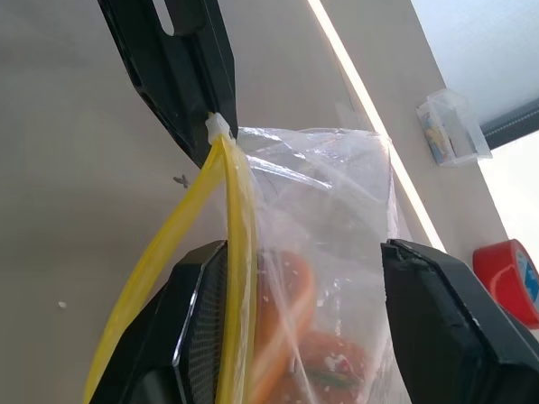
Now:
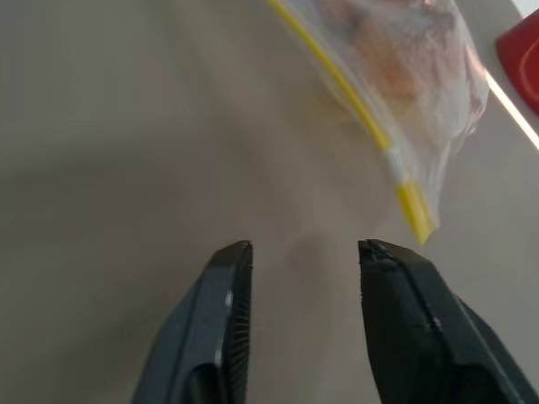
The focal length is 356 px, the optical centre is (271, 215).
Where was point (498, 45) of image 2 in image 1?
[475, 257]
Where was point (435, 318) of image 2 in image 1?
on the gripper
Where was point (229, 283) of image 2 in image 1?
on the gripper
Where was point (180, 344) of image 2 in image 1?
on the gripper
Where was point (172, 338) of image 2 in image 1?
on the gripper
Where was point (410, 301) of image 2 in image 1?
on the gripper
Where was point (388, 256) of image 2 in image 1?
on the gripper
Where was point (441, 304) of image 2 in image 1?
on the gripper
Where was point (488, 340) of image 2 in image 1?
on the gripper
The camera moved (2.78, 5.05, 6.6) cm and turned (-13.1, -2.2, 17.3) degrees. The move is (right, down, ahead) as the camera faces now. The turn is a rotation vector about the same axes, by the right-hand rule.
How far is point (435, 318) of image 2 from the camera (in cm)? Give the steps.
Same point in image 1: it moves with the camera, so can't triangulate
Depth by eye ≈ 6.1 cm
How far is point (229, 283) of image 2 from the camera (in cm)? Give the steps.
Same point in image 1: it moves with the camera, so can't triangulate
Depth by eye ≈ 7.1 cm
